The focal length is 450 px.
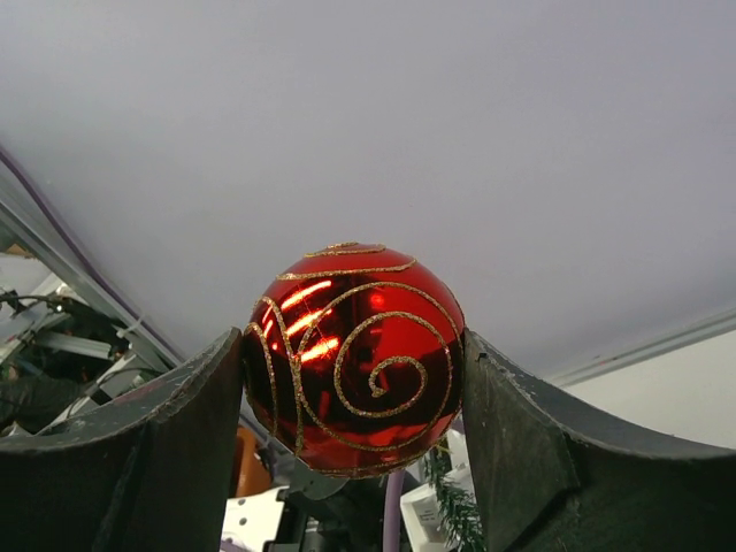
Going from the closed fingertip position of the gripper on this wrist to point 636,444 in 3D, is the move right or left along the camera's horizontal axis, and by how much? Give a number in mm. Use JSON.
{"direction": "right", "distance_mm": 41}

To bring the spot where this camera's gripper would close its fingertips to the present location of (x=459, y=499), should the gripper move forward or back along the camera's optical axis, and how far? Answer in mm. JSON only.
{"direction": "forward", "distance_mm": 81}

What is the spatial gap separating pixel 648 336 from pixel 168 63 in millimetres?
733

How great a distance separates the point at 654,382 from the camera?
1.892 ft

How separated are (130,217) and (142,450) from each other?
577 millimetres

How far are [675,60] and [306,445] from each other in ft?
1.792

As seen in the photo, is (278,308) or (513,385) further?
(278,308)

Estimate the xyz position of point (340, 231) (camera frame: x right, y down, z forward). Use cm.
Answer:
(-3.4, -6.2, 57.8)

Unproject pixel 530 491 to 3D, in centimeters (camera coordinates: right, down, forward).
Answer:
(2.9, 3.8, 8.0)

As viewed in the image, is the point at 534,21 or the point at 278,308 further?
the point at 534,21

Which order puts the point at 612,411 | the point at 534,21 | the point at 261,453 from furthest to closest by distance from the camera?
the point at 261,453, the point at 612,411, the point at 534,21

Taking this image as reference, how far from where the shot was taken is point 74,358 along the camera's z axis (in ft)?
8.814

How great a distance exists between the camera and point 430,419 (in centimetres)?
12.9

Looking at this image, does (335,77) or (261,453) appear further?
(261,453)

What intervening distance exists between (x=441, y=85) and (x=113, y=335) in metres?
0.582

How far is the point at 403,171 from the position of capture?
53.1 centimetres

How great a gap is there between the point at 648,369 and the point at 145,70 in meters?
0.706

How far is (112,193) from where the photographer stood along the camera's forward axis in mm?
550

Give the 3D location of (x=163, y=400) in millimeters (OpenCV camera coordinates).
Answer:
(-40, 23, 87)

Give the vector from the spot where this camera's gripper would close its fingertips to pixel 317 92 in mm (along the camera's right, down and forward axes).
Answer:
(-50, -220, 331)

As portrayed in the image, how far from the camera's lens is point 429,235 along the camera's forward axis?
0.581 meters

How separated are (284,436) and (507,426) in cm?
6.6

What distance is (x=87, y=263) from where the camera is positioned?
60.6cm

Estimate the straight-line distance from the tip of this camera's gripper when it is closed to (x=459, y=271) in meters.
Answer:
0.484

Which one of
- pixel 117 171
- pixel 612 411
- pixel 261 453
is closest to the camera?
pixel 117 171

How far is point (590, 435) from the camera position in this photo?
0.231ft

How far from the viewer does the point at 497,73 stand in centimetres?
46.8
